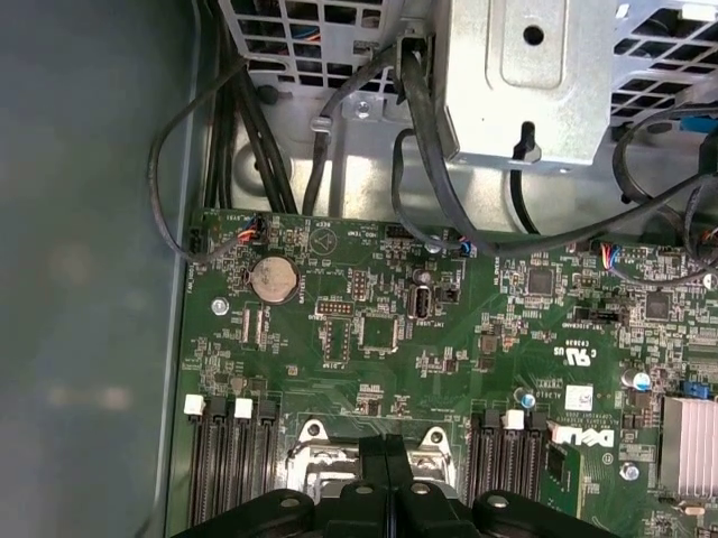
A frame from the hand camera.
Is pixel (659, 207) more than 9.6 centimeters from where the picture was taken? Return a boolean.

true

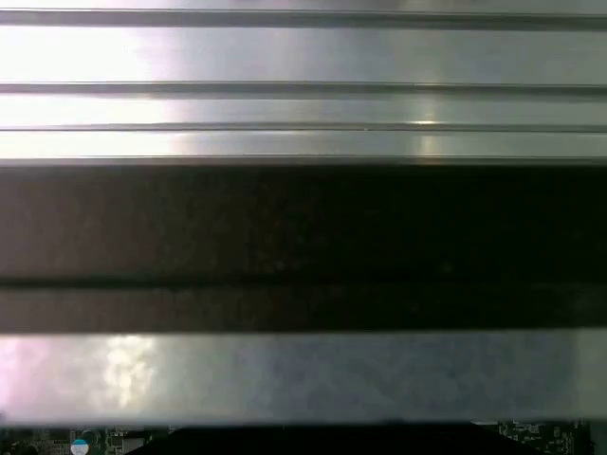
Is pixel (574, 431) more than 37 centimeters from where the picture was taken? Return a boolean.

false

